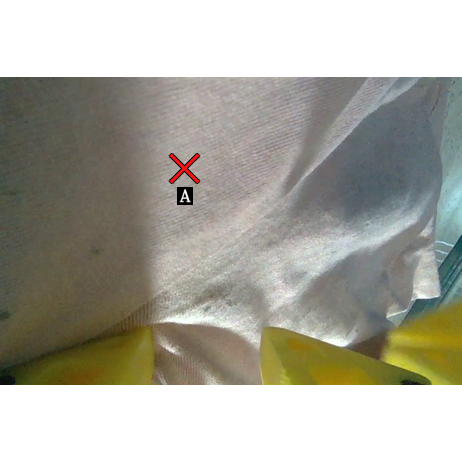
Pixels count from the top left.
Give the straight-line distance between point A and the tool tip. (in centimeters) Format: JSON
{"result_cm": 4.8}

